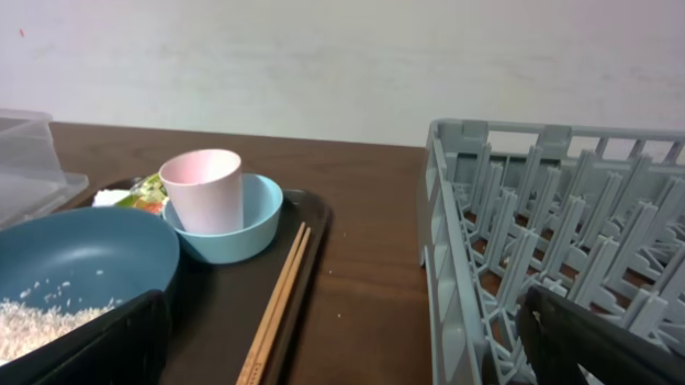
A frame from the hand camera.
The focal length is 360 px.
line length the spot at pixel 112,191 to the spot at pixel 400,23 (cm) ... 44.9
camera-to-spot at pixel 672,42 distance (cm) ... 48.2
the spot at pixel 112,191/the spot at pixel 647,273 closer to camera ... spot at pixel 647,273
depth at the spot at pixel 307,91 (cm) ... 59.8
camera-to-spot at pixel 400,23 distance (cm) ... 52.6
distance camera to the spot at pixel 266,181 (cm) ... 40.4
the spot at pixel 110,201 distance from lens (cm) ... 39.2
